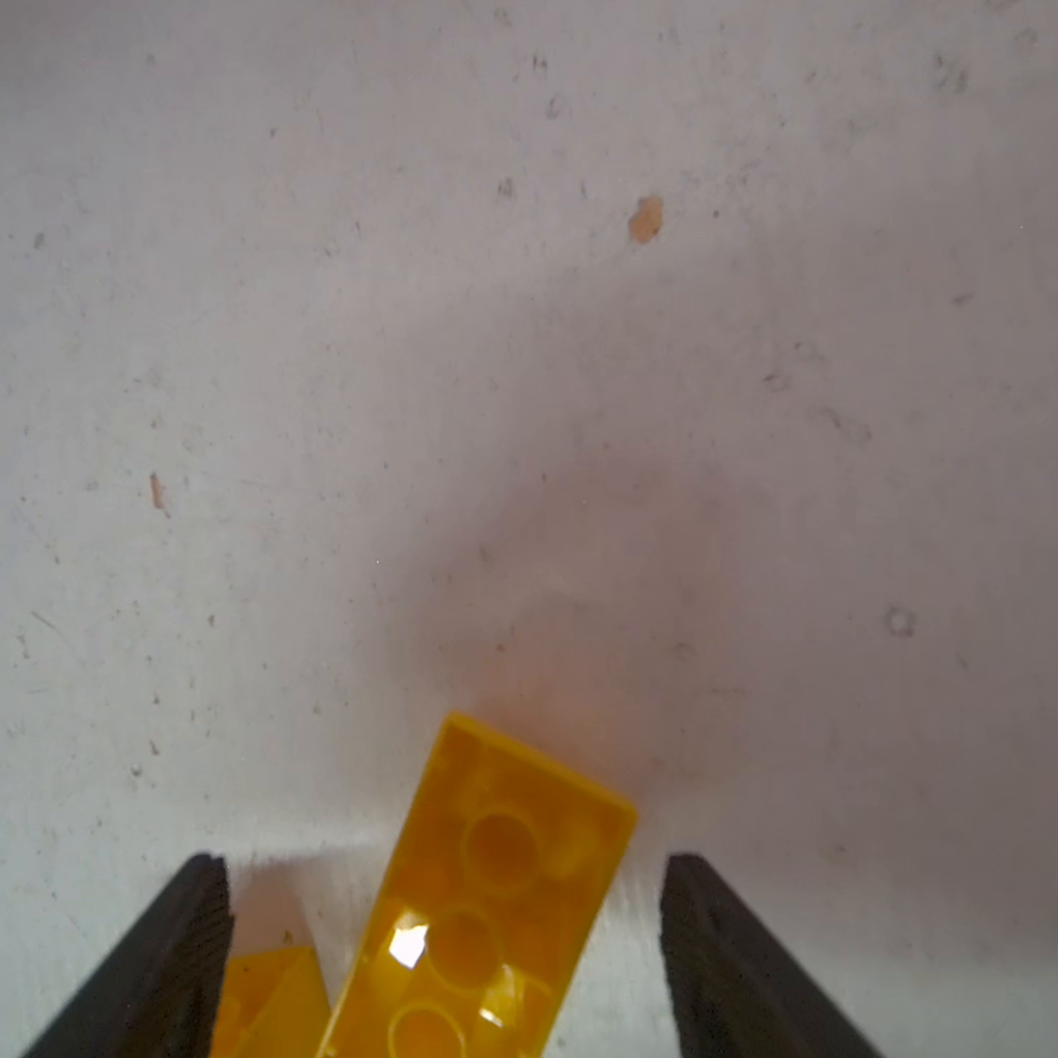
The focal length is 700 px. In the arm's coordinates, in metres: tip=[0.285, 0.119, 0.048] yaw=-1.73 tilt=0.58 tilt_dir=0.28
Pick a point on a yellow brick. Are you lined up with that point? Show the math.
Yellow brick: pixel (470, 943)
Where the gripper would land: (456, 841)
Gap right in the image: about 0.002 m
Gap up in the image: about -0.015 m
Image right, in the arm's axes = (cos(yaw), sin(yaw)) = (cos(-1.73), sin(-1.73)) = (-0.159, -0.987)
Image up, in the arm's axes = (-sin(yaw), cos(yaw)) = (0.987, -0.159)
Move = gap right * image right + gap up * image up = 0.002 * (-0.159, -0.987) + (-0.015) * (0.987, -0.159) = (-0.015, 0.000) m
Goal = tip + move = (0.285, 0.119) + (-0.015, 0.000) = (0.270, 0.119) m
Length of the move = sqrt((-0.015)^2 + 0.000^2) = 0.015 m
Lined up (within 0.02 m)? 0.015 < 0.02, so yes
